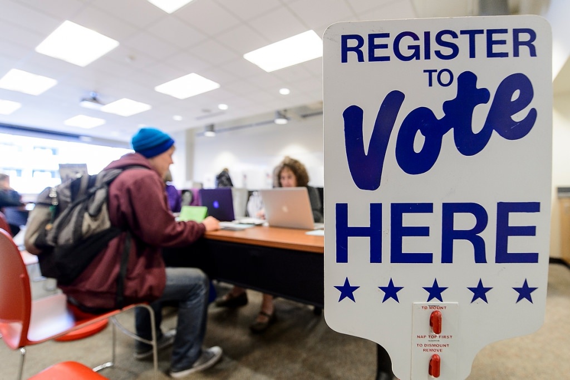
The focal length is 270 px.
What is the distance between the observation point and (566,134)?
3.47 m

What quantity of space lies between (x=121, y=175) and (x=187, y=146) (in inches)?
298

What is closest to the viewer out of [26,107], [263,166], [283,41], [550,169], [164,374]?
[550,169]

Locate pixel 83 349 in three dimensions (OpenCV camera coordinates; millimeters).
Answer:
(-1245, 983, 1661)

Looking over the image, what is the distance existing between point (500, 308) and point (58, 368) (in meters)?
1.08

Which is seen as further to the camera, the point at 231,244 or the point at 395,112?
the point at 231,244

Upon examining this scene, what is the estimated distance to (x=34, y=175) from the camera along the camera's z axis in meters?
6.80

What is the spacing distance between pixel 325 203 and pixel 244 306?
2023mm

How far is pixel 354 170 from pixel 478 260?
29 centimetres

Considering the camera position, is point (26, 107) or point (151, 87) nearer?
point (151, 87)

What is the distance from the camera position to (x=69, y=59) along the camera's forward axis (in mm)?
3355

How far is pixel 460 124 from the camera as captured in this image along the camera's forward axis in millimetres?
501

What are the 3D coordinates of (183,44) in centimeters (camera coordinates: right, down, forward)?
(-114, -164, 303)

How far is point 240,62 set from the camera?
349cm

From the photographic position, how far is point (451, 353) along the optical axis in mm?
519

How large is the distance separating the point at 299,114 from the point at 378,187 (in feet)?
20.0

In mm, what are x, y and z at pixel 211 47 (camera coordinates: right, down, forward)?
(-843, -1647, 3100)

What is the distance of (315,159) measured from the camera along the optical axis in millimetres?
6328

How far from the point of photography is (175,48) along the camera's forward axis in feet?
10.2

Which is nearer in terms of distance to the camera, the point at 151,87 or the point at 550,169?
the point at 550,169

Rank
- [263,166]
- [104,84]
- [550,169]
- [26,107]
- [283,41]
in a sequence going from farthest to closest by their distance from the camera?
1. [263,166]
2. [26,107]
3. [104,84]
4. [283,41]
5. [550,169]

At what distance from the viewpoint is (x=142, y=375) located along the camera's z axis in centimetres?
142

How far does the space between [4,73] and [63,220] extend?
14.1 feet
